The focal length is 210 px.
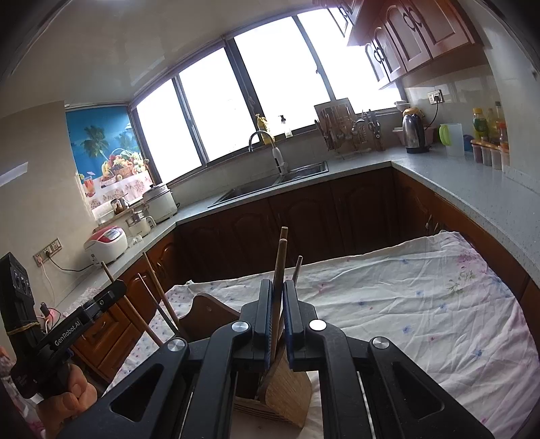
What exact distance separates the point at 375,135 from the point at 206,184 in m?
1.520

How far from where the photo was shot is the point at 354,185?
104.5 cm

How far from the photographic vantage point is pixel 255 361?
64 millimetres

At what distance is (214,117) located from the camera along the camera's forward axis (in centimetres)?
170.1

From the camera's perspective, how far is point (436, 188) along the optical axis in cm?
50.9

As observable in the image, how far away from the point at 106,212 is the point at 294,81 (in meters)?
1.938

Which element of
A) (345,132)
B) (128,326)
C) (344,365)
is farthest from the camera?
(345,132)

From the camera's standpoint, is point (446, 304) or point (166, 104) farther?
point (166, 104)

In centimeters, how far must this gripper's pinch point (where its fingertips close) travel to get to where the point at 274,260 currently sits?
123.7

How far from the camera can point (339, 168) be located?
1.098m

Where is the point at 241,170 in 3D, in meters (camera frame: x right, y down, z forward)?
(-0.282, -0.534, 1.744)

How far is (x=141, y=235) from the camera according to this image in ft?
4.351

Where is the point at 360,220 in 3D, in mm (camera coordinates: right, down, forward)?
(496, -68, 1128)

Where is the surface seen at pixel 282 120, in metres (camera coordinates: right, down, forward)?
(0.066, -0.875, 1.477)

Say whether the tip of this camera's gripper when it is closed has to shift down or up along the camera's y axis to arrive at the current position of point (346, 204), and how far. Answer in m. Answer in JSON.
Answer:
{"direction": "up", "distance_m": 0.190}

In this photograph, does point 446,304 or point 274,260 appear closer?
point 446,304

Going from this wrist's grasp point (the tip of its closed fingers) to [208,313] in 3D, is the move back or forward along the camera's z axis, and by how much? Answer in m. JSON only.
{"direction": "forward", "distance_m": 0.059}

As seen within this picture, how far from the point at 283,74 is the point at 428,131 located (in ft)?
4.108

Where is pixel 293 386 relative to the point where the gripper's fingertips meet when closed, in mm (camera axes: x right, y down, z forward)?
(17, 113, 31)

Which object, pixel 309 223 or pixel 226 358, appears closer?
pixel 226 358

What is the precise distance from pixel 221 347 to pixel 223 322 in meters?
0.135

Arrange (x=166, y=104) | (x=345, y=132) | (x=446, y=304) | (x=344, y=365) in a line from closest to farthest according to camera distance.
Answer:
(x=344, y=365), (x=446, y=304), (x=345, y=132), (x=166, y=104)

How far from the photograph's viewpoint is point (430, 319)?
0.229 meters

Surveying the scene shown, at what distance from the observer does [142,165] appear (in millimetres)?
1889

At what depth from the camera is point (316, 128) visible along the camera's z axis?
1.483 m

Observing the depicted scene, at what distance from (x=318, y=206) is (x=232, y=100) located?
1.306 meters

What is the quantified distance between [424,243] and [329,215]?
79.8 cm
